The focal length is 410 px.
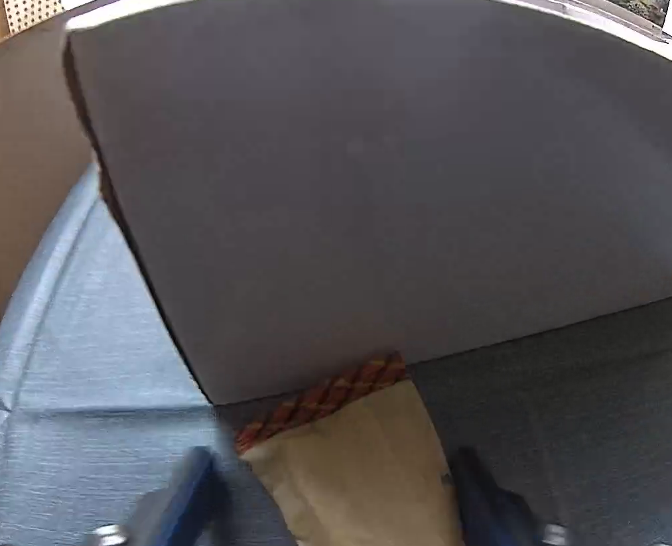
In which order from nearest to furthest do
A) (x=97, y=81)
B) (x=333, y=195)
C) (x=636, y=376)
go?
(x=97, y=81) → (x=333, y=195) → (x=636, y=376)

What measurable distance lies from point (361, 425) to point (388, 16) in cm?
10.2

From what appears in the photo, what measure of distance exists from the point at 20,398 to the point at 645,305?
0.300 m

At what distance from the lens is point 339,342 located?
4.72 inches

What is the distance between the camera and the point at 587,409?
128 millimetres

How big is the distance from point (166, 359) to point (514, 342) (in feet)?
0.450

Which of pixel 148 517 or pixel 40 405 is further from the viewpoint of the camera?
pixel 40 405

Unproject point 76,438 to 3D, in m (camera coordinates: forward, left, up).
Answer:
(0.119, 0.097, -0.056)

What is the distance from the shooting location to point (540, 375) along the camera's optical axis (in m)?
0.139

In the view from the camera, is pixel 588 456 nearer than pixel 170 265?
No

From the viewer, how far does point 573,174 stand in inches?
3.69

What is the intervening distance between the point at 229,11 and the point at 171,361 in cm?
12.6

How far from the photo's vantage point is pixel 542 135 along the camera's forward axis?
0.083 m

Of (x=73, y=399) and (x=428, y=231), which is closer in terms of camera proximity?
(x=428, y=231)

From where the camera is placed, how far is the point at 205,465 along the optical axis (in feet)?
0.334

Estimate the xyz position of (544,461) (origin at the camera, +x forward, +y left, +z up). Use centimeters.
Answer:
(11.5, -7.2, -6.1)

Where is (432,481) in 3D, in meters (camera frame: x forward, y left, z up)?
(0.100, -0.027, -0.057)

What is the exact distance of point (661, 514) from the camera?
0.095 metres

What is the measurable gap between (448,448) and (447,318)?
43 millimetres

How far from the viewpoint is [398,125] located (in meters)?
0.075

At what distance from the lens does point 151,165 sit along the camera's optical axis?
0.222ft

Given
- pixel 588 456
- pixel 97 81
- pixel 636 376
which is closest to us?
pixel 97 81

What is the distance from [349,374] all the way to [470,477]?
0.171ft
